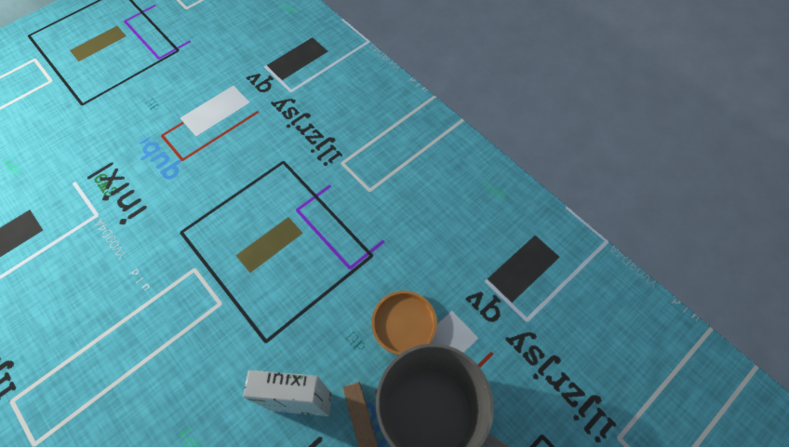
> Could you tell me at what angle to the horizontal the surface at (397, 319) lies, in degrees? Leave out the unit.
0
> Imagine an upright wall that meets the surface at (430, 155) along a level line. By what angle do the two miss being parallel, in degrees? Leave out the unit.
90
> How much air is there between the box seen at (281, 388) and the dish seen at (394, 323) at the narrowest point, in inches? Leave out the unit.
2.2
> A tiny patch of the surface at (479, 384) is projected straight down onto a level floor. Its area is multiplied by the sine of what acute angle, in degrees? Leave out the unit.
5
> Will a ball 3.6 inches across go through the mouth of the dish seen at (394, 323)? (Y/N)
N.
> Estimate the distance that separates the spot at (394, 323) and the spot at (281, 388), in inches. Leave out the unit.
5.3
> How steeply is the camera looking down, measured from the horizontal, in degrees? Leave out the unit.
63
